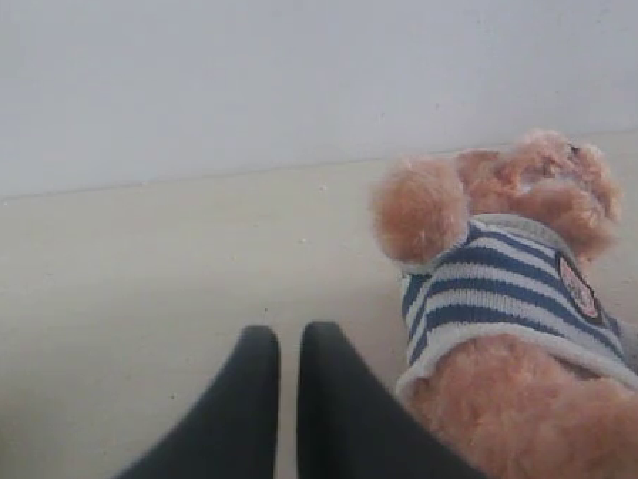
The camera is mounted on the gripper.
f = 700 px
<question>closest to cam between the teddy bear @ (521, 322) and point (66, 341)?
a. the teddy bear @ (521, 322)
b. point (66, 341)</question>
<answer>a</answer>
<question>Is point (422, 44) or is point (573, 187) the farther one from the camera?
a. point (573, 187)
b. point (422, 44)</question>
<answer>b</answer>
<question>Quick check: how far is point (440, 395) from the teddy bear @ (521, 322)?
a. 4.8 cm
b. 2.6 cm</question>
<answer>a</answer>
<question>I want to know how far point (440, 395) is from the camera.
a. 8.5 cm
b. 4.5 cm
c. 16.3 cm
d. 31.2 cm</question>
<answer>d</answer>
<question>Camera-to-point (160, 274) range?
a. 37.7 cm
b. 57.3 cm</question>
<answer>b</answer>
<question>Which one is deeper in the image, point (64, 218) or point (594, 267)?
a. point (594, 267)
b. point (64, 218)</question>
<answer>b</answer>
